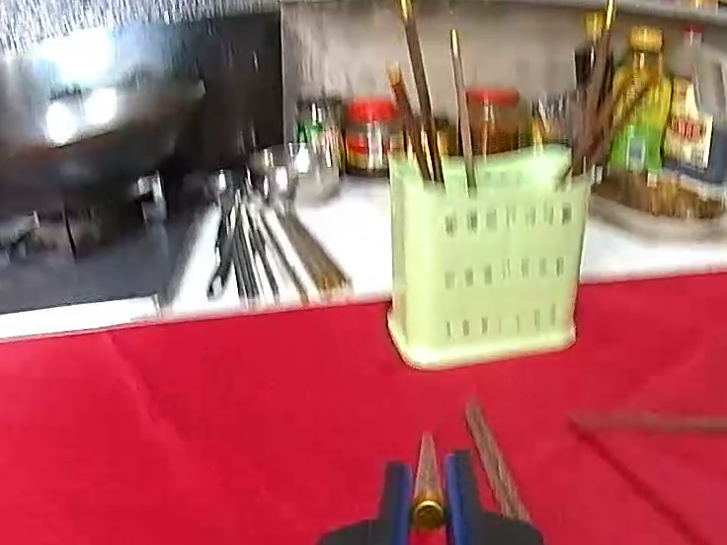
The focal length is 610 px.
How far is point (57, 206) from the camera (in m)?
0.568
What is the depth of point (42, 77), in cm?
72.5
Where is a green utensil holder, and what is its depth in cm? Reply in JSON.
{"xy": [490, 261], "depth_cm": 42.0}
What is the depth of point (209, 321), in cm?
49.7
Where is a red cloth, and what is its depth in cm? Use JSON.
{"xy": [29, 497], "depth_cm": 31.0}
